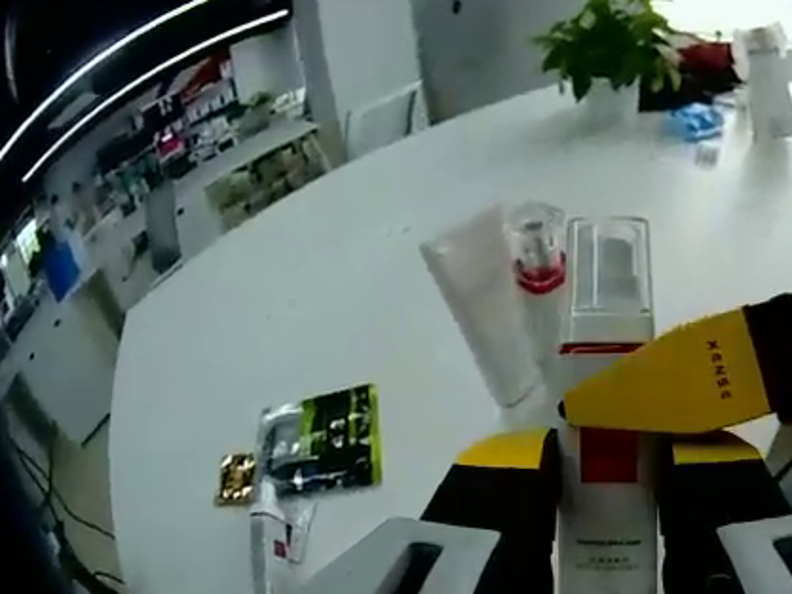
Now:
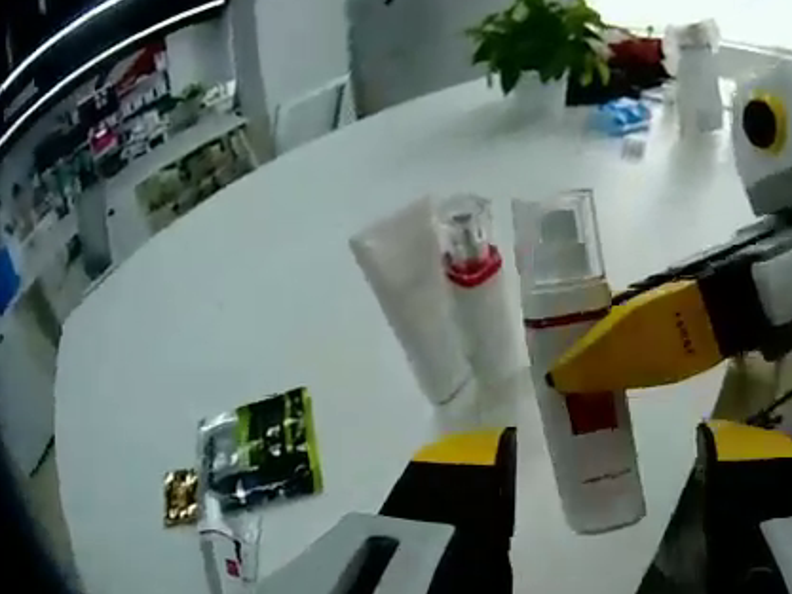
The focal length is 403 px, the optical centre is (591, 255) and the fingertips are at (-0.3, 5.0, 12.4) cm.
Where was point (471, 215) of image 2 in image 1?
[543, 223]
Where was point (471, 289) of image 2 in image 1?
[542, 296]
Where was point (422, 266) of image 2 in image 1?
[493, 273]
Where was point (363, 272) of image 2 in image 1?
[434, 278]
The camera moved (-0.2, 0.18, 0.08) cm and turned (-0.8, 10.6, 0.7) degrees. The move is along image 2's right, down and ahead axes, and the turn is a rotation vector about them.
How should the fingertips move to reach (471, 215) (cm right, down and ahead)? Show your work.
Same point in image 1: (543, 223)
Lens distortion: small
Without the rotation = (543, 223) rotated by (0.8, -10.6, -0.7) degrees = (464, 217)
Parallax in x = 464 − 471 = -7 px, too small to triangulate
Estimated depth ≈ 25.2 cm
Right of the camera ≈ -7.7 cm
Down from the camera ≈ -2.6 cm
From the fingertips = (right, down, depth) − fingertips = (-7.7, -2.6, 25.2) − (-0.3, 5.0, 12.4) = (-7.4, -7.6, 12.8) cm
If I closed now, would that point be between the fingertips? no
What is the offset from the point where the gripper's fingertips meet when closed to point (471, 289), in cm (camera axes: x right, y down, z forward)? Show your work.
Same point in image 1: (542, 296)
Lens distortion: small
Without the rotation = (542, 296) rotated by (0.8, -10.6, -0.7) degrees = (464, 293)
Parallax in x = 464 − 471 = -7 px, too small to triangulate
Estimated depth ≈ 26.2 cm
Right of the camera ≈ -8.0 cm
Down from the camera ≈ 2.3 cm
From the fingertips = (right, down, depth) − fingertips = (-8.0, 2.3, 26.2) − (-0.3, 5.0, 12.4) = (-7.7, -2.7, 13.8) cm
If I closed now, would that point be between the fingertips? no
